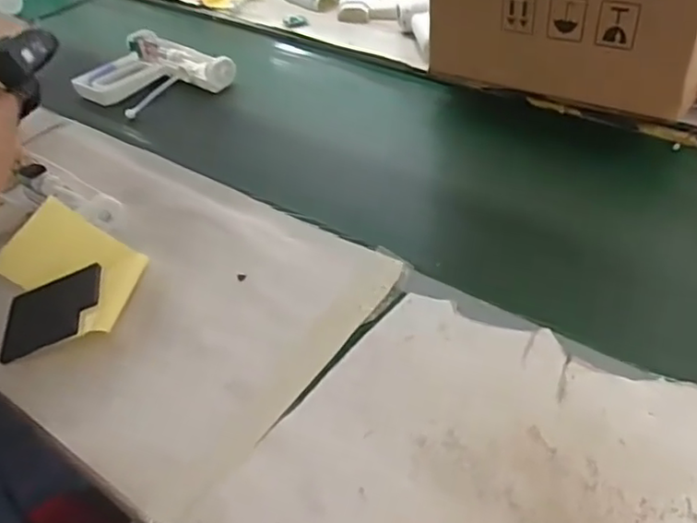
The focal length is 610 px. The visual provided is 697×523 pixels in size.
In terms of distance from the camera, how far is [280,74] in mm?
1087

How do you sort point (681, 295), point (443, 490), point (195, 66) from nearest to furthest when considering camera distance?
point (443, 490) → point (681, 295) → point (195, 66)

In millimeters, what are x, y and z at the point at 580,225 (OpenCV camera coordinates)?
(334, -52, 853)

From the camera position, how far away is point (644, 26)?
0.707m

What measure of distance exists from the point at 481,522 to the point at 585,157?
592 millimetres

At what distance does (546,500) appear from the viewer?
45.8cm

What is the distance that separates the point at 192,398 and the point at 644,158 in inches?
25.89

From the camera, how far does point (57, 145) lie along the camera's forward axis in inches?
36.87

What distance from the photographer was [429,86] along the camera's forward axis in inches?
39.85

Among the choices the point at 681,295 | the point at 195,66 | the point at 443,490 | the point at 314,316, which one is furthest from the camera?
the point at 195,66

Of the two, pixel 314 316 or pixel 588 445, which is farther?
pixel 314 316

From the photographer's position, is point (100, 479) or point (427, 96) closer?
point (100, 479)

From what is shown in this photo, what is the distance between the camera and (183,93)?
1086 mm

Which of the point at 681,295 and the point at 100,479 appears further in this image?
the point at 681,295

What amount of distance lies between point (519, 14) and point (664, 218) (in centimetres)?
33.7

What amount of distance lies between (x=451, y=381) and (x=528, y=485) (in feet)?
0.378

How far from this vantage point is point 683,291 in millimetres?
799

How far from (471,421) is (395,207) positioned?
20.85 inches

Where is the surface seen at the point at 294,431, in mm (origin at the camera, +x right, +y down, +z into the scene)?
(-46, 149, 536)

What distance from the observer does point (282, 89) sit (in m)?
1.082

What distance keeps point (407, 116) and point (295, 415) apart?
23.99 inches

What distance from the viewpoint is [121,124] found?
3.509 ft

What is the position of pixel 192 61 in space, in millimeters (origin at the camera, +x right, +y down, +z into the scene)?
(-271, -350, 1094)
